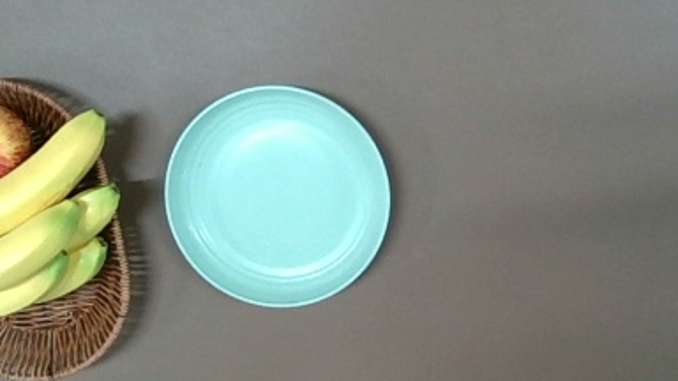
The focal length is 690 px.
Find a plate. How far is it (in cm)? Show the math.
Position in the image: (278, 194)
Edge pixels: (165, 197), (391, 197)
Size in pixels = 391 − 165 = 226 px
Real size ≈ 19.9 cm
Distance = focal length × real size / size in pixels = 690 × 19.9 / 226 = 60.8 cm
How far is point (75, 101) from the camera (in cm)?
61.1
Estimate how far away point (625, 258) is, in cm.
62.7
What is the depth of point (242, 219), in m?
0.626
